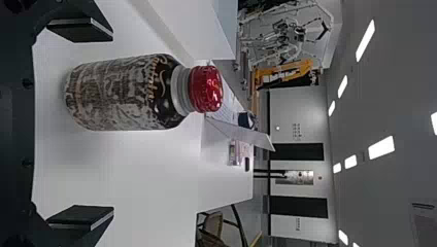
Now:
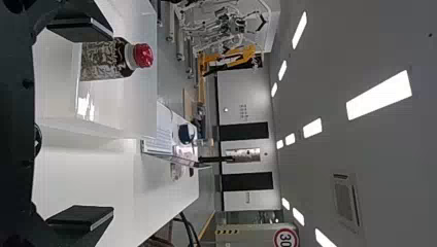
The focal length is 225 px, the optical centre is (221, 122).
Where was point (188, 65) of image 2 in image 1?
[243, 76]
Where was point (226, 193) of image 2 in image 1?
[273, 217]
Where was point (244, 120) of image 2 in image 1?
[297, 140]
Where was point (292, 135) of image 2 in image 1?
[353, 157]
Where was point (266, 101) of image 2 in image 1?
[322, 121]
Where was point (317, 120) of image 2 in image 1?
[388, 139]
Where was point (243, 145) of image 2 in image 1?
[295, 166]
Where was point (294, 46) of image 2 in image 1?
[357, 59]
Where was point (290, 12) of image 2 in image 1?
[353, 24]
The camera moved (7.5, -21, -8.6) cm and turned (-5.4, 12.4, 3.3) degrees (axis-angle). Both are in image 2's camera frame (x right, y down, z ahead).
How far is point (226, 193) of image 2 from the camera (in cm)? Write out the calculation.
Same point in image 1: (273, 217)
Lens distortion: small
Corrected for the turn = (273, 217) rotated by (5.4, -12.4, -3.3) degrees = (227, 189)
Shift in y = 189 − 193 = -4 px, too small to triangulate
Estimated depth ≈ 928.7 cm
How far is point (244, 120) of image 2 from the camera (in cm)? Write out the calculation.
Same point in image 1: (297, 140)
Lens distortion: small
Corrected for the turn = (297, 140) rotated by (5.4, -12.4, -3.3) degrees = (246, 116)
Shift in y = 116 − 120 = -4 px, too small to triangulate
Estimated depth ≈ 922.0 cm
